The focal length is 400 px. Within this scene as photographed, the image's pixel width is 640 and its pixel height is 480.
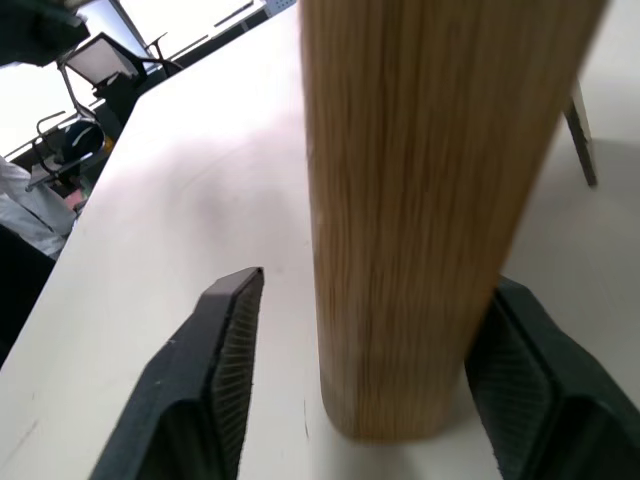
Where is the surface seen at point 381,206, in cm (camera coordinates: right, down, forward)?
(1.0, -0.5, 6.1)

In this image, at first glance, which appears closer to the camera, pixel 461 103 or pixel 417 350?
pixel 461 103

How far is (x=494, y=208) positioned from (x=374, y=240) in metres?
0.019

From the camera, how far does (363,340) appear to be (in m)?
0.078

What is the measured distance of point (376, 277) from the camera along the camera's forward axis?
0.223 ft

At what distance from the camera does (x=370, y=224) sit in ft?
0.207

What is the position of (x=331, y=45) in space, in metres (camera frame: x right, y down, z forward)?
(0.002, -0.026, 0.053)

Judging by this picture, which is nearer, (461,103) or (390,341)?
(461,103)

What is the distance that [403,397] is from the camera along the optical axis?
0.284 feet

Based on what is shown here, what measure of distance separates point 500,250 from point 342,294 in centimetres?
2.8

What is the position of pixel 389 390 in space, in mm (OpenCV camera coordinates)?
(16, 33, 86)

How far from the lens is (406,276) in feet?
0.218

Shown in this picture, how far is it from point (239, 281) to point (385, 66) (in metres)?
0.050

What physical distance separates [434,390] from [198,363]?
52mm

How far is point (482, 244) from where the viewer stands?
6.3 centimetres

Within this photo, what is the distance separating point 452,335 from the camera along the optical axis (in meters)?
0.074

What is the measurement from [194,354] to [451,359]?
0.163 ft

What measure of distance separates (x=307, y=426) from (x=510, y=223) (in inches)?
3.13

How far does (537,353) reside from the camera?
0.202 feet

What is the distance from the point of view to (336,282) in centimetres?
7.4
